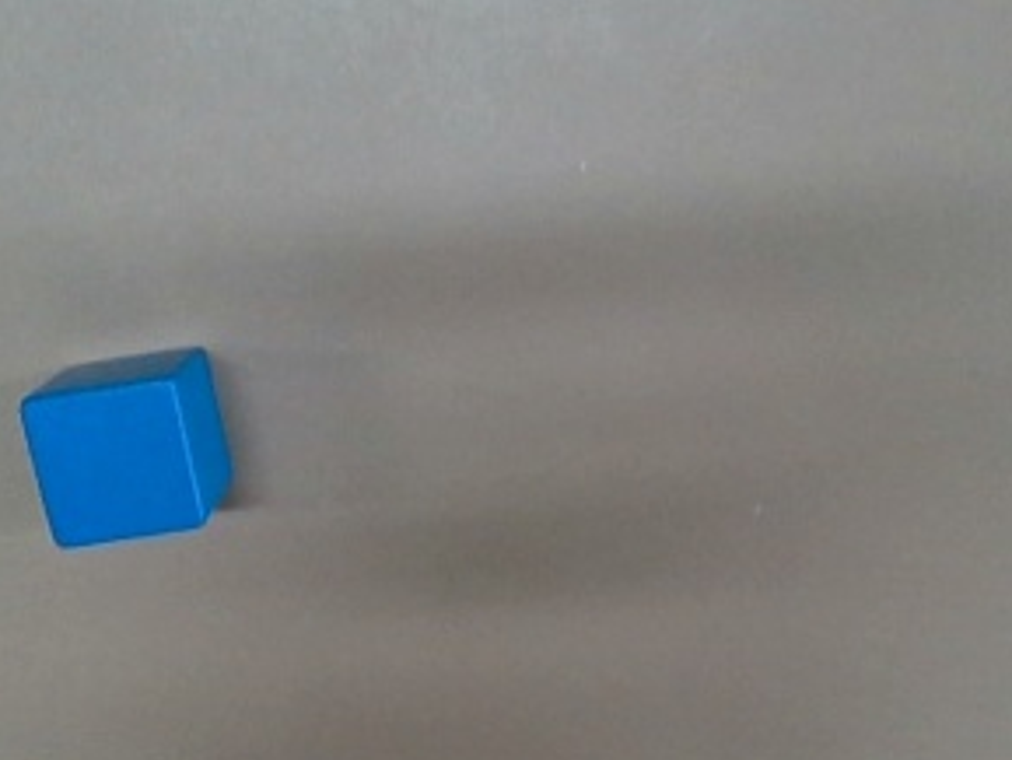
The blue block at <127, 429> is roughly 2.4 inches across.
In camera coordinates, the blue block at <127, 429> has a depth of 16.3 inches.
